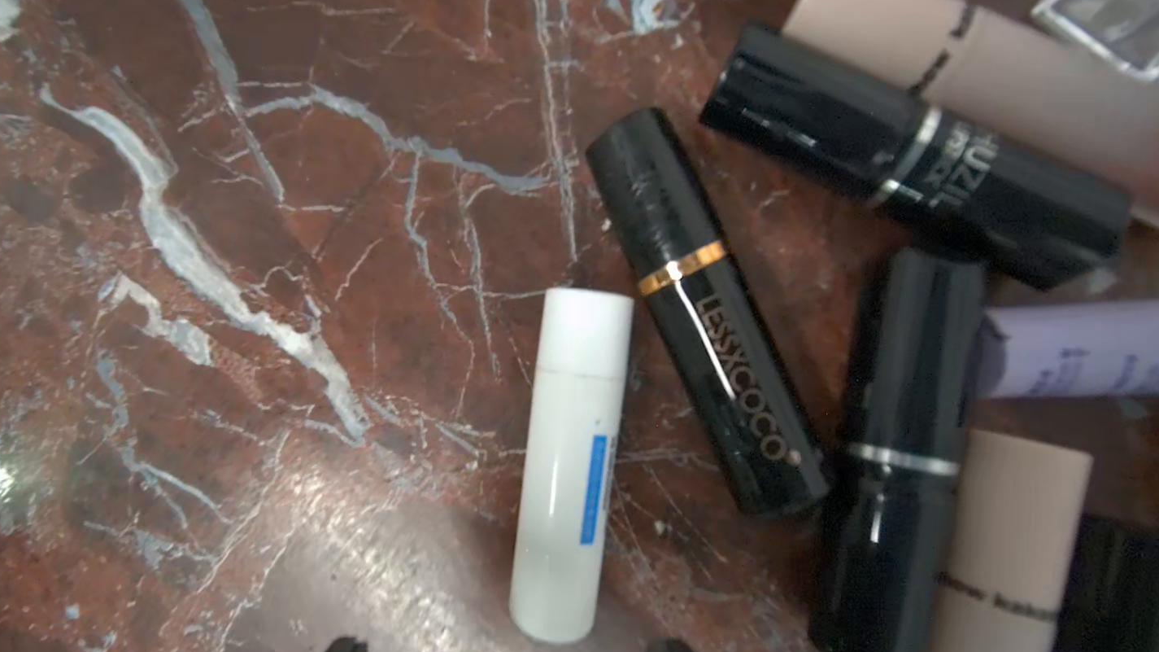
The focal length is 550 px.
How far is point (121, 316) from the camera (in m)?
0.15
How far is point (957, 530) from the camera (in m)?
0.11
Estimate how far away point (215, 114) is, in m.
0.14
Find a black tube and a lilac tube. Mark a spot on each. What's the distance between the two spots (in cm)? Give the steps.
Black tube: pixel (693, 287), depth ≈ 10.7 cm
Lilac tube: pixel (1061, 358), depth ≈ 10.0 cm
Offset in the image plane ≈ 6.6 cm
Depth offset = 10.7 - 10.0 = 0.7 cm
Distance = √(offset in the image plane² + depth offset²) = √(6.6² + 0.7²) = 6.6 cm
